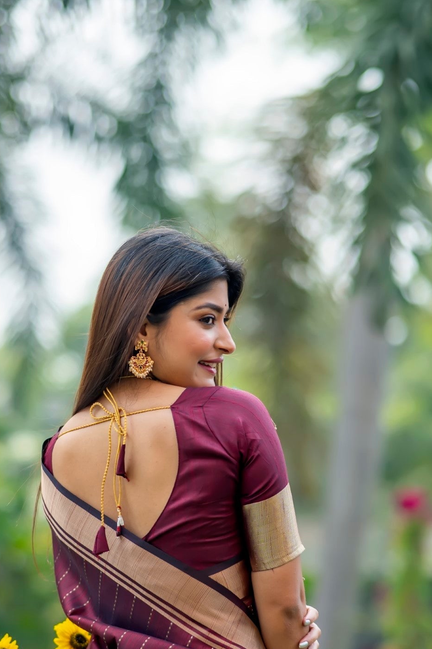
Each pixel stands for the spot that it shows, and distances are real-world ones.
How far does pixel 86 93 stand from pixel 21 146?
1.84ft

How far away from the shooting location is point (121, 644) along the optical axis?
2088 millimetres

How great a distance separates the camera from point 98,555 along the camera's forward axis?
2156 mm

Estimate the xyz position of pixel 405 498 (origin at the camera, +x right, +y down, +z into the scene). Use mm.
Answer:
(1350, 1244, 8305)

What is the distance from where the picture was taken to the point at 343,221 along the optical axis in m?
5.11

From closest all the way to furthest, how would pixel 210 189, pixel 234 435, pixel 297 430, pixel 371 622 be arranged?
pixel 234 435, pixel 297 430, pixel 210 189, pixel 371 622

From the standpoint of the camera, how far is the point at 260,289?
20.4 ft

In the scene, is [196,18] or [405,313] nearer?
[405,313]

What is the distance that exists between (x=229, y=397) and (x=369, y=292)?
9.92ft

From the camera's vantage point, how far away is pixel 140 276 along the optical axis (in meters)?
2.24

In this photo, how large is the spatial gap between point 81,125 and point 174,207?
1.09 m

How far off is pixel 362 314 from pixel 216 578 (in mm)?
4972

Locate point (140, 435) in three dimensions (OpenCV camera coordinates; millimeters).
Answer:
(-140, 204, 2135)

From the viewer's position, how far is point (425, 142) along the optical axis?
5790 millimetres

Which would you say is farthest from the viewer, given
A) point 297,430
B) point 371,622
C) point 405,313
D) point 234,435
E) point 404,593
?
point 371,622

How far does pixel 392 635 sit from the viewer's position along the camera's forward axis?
8439 millimetres

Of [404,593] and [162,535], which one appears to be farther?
[404,593]

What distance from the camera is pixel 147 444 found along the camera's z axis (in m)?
2.12

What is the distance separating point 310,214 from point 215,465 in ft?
14.4

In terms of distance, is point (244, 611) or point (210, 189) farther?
point (210, 189)

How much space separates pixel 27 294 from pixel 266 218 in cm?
251

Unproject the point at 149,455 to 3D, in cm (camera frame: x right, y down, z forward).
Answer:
(-12, 24, 212)

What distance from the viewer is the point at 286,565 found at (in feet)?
6.84
